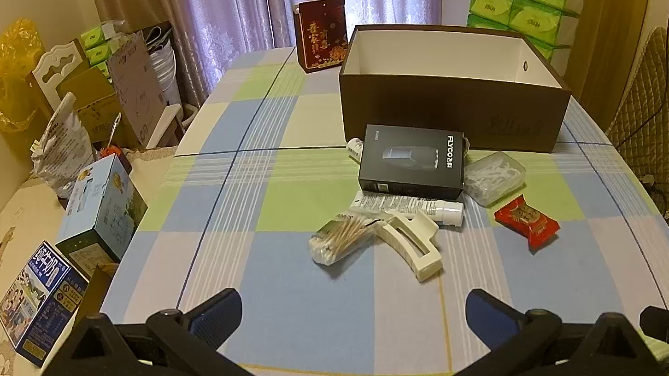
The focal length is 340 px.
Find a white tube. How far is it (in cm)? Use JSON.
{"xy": [407, 206], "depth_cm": 41.1}
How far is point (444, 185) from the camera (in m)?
0.403
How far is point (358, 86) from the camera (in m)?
0.458
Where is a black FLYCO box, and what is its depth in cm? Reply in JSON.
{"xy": [412, 165], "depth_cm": 41.7}
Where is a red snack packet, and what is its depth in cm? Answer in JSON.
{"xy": [527, 220], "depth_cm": 36.9}
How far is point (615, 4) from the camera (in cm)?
67.5
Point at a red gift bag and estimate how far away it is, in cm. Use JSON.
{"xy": [321, 34], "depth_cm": 66.2}
